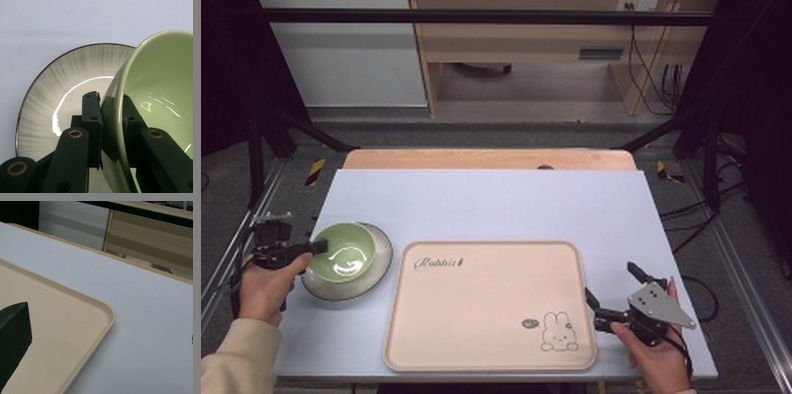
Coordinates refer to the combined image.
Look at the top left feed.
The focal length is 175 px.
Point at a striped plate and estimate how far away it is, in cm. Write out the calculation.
Position in the image: (65, 84)
Edge pixels: (16, 145), (109, 43)
Apparent size = sqrt((109 - 16)^2 + (145 - 43)^2) = 138 px
Physical size: about 12.6 cm
Distance from the camera = focal length * physical size / apparent size = 175 * 12.6 / 138 = 16.0 cm
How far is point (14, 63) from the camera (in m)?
0.17
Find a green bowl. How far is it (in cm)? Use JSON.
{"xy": [182, 100], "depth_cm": 14.2}
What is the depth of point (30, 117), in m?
0.14
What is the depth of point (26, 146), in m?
0.13
